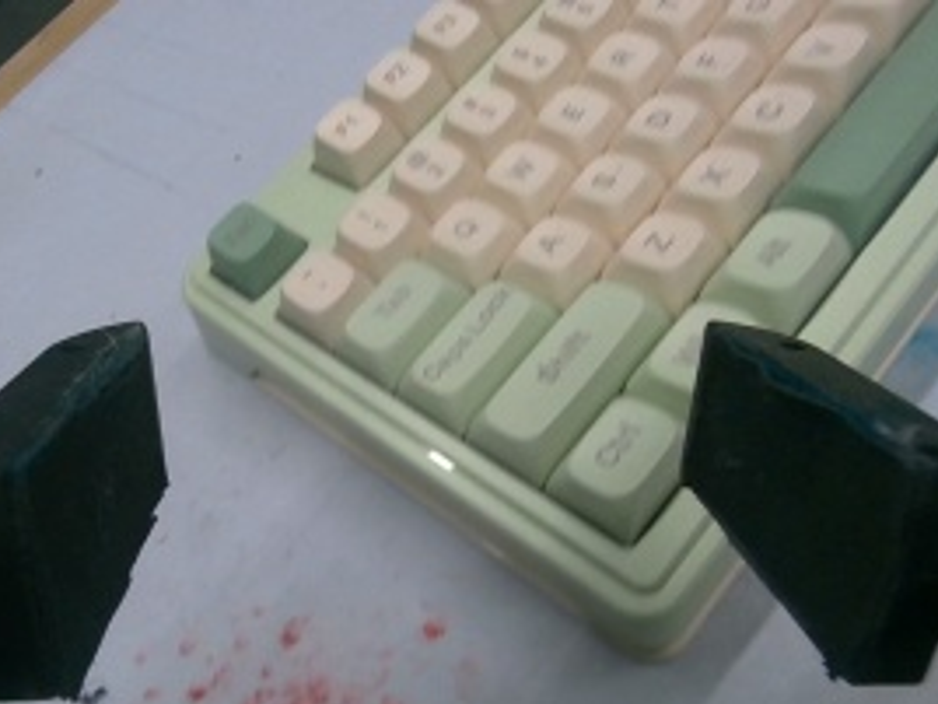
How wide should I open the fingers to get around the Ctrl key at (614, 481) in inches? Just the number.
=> 0.7
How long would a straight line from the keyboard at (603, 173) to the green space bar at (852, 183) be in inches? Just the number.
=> 1.8
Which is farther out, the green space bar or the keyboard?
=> keyboard
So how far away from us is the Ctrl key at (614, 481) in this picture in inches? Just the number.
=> 4.9
